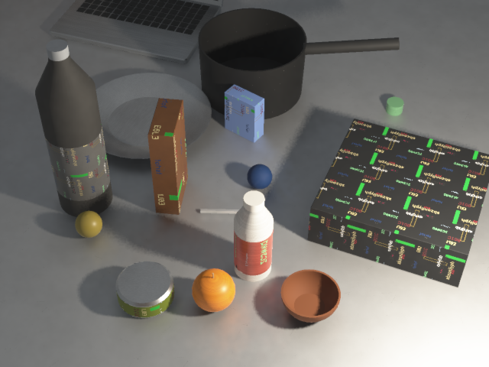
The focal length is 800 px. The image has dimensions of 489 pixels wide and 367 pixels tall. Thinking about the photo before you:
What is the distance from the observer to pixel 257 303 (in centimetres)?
120.2

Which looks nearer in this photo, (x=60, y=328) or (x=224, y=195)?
(x=60, y=328)

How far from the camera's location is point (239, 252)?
1.195 meters

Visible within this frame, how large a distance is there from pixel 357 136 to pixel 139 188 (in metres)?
0.378

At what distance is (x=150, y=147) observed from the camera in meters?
1.224

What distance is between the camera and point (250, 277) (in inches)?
48.17

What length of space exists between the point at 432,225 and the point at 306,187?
24.8 cm

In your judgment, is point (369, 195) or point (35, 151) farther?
point (35, 151)

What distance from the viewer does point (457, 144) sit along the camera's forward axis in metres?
1.452

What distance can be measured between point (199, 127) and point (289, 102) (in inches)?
7.12

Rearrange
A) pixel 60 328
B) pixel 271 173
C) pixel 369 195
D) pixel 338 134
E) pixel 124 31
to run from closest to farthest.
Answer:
pixel 60 328 < pixel 369 195 < pixel 271 173 < pixel 338 134 < pixel 124 31

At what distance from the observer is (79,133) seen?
47.09 inches

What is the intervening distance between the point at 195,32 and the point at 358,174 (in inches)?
22.22

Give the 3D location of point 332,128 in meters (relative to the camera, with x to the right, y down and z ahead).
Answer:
(0.162, -0.100, 1.480)

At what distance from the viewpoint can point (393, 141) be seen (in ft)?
4.395

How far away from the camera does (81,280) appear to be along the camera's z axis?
123.0 cm

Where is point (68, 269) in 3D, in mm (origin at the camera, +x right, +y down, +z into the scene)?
(-273, 133, 1245)
